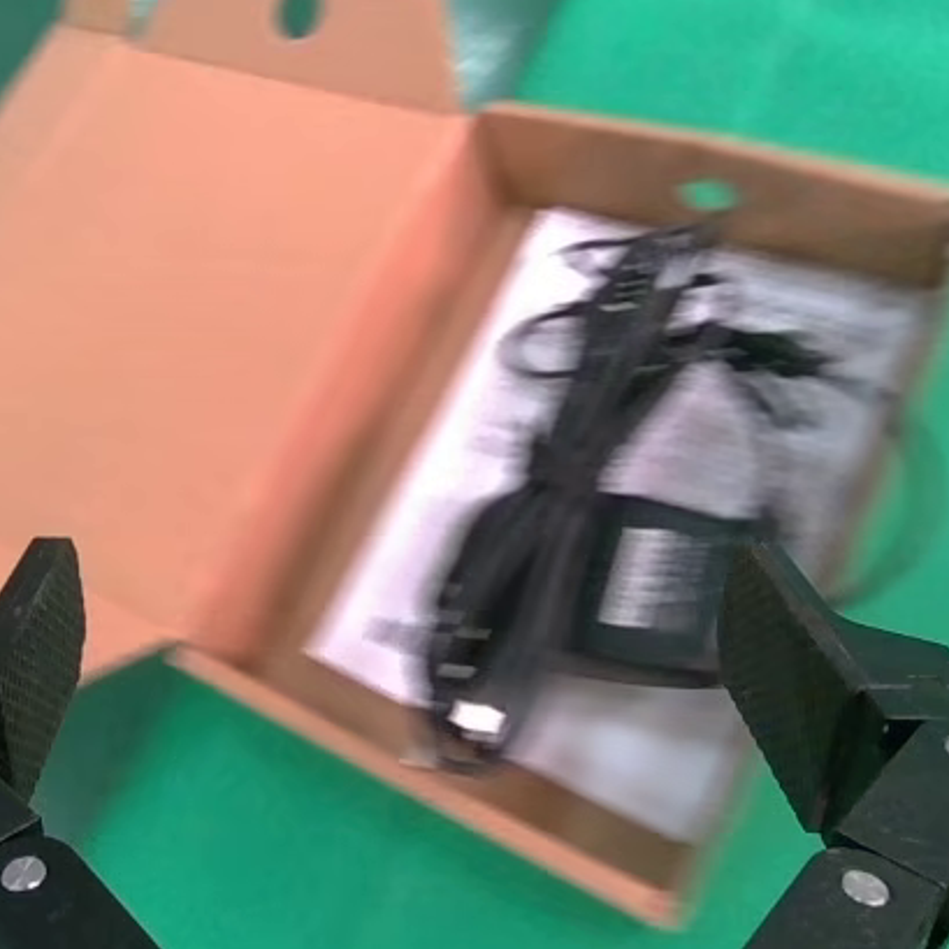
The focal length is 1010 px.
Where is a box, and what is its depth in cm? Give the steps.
Location: (149, 346)
Edge pixels: (218, 687), (455, 95)
Size in the image = √((455 - 218)² + (687 - 95)²) = 638 px
Real size ≈ 22.9 cm
Distance = focal length × real size / size in the image = 1010 × 22.9 / 638 = 36.3 cm
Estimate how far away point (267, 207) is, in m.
0.39
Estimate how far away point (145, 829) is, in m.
0.39
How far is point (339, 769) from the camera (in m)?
0.38
